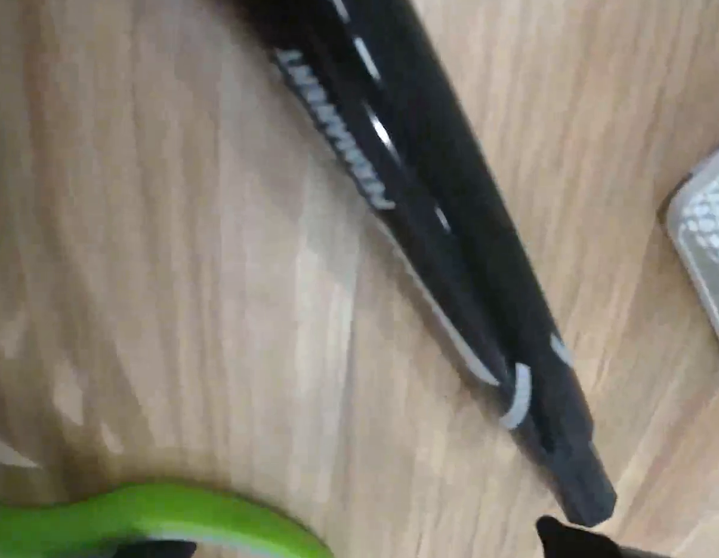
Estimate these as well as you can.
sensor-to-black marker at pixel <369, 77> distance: 7 centimeters.
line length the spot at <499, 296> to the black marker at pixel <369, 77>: 4 centimeters.
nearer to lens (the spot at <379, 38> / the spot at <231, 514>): The spot at <379, 38>.
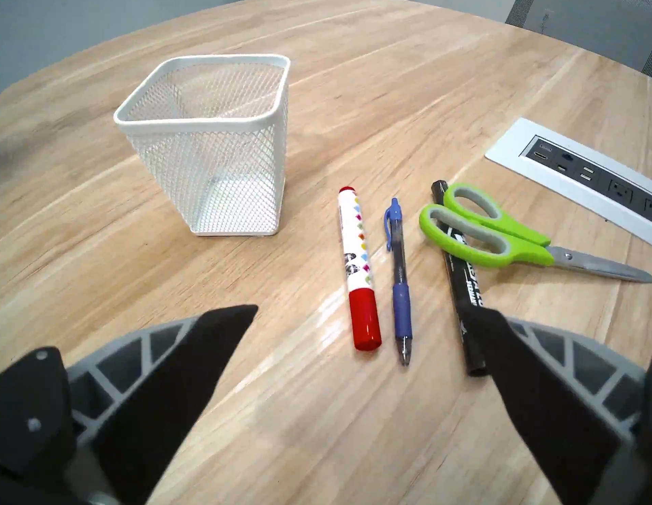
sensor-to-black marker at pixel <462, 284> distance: 22 centimeters.
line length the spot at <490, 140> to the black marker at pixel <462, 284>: 22 centimeters.
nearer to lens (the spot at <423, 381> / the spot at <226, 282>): The spot at <423, 381>.
